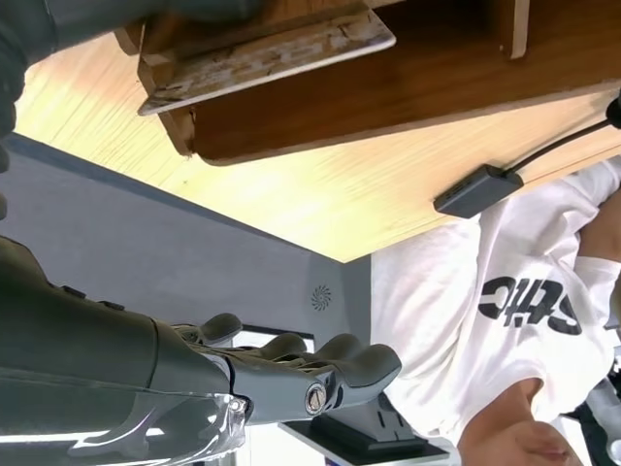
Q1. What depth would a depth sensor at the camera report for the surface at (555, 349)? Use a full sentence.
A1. Measured from the camera, the surface at (555, 349) is 0.635 m away.

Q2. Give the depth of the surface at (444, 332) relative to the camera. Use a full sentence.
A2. From the viewpoint of this photo, the surface at (444, 332) is 0.634 m away.

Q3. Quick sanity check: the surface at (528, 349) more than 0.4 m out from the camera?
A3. yes

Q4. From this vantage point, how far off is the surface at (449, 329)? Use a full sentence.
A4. The z-distance from the camera to the surface at (449, 329) is 0.633 m.

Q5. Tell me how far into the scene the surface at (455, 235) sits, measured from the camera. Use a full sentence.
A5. From the lens, the surface at (455, 235) is about 0.628 m away.

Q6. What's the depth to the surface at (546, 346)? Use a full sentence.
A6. The distance from the camera to the surface at (546, 346) comes out to 0.632 m.

